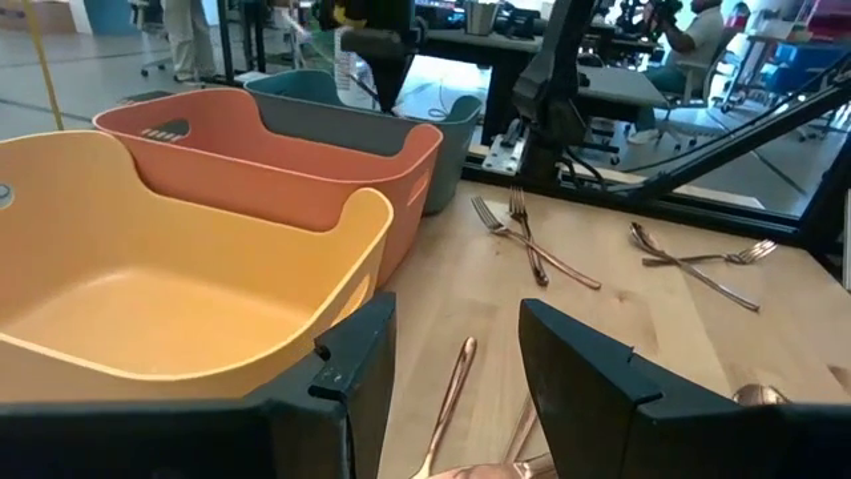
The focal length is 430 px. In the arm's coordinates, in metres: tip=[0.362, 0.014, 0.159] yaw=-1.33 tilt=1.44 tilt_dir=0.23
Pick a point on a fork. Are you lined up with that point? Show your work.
Fork: at (497, 228)
Spot straight below the gripper: below the image
Offset right in the image ≈ 0.084 m
Offset up in the image ≈ 0.371 m
Image right, in the arm's axes = (cos(yaw), sin(yaw)) = (cos(-1.33), sin(-1.33)) = (0.238, -0.971)
Image up, in the arm's axes = (-sin(yaw), cos(yaw)) = (0.971, 0.238)
Move = offset right × image right + offset up × image up = 0.084 × (0.238, -0.971) + 0.371 × (0.971, 0.238) = (0.380, 0.007) m
Goal = tip + move = (0.362, 0.014) + (0.380, 0.007) = (0.742, 0.021) m
Length of the move = √(0.380² + 0.007²) = 0.380 m
Lined up (within 0.02 m)? 0.380 ≥ 0.02, so no
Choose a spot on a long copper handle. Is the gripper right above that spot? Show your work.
Long copper handle: at (468, 350)
Spot straight below the gripper: below the image
Offset right in the image ≈ 0.035 m
Offset up in the image ≈ 0.167 m
Image right, in the arm's axes = (cos(yaw), sin(yaw)) = (cos(-1.33), sin(-1.33)) = (0.238, -0.971)
Image up, in the arm's axes = (-sin(yaw), cos(yaw)) = (0.971, 0.238)
Move = offset right × image right + offset up × image up = 0.035 × (0.238, -0.971) + 0.167 × (0.971, 0.238) = (0.170, 0.006) m
Goal = tip + move = (0.362, 0.014) + (0.170, 0.006) = (0.532, 0.020) m
Length of the move = √(0.170² + 0.006²) = 0.170 m
Lined up (within 0.02 m)? 0.170 ≥ 0.02, so no
